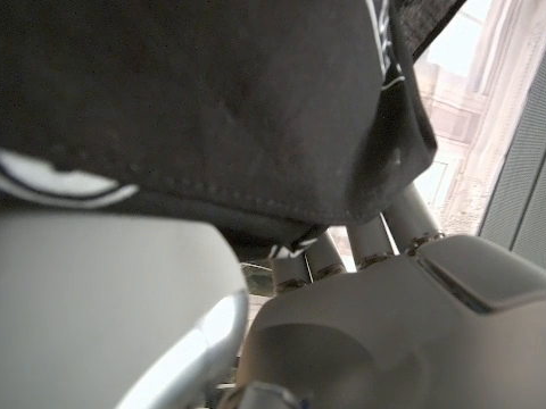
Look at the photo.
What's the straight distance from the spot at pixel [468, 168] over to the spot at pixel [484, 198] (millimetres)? 98 millimetres
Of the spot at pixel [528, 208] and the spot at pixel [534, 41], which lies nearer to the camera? The spot at pixel [534, 41]
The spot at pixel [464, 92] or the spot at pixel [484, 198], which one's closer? The spot at pixel [464, 92]
